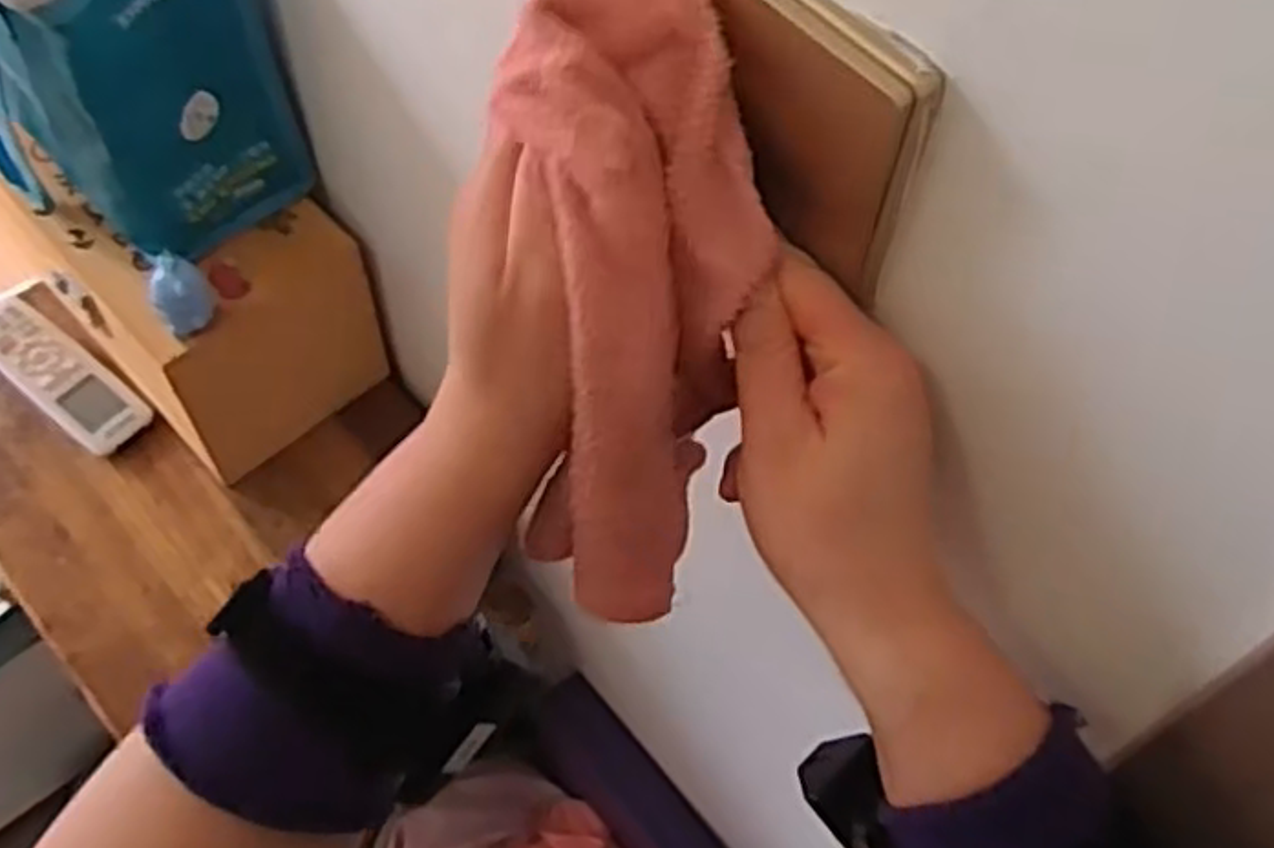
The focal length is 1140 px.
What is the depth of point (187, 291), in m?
0.67
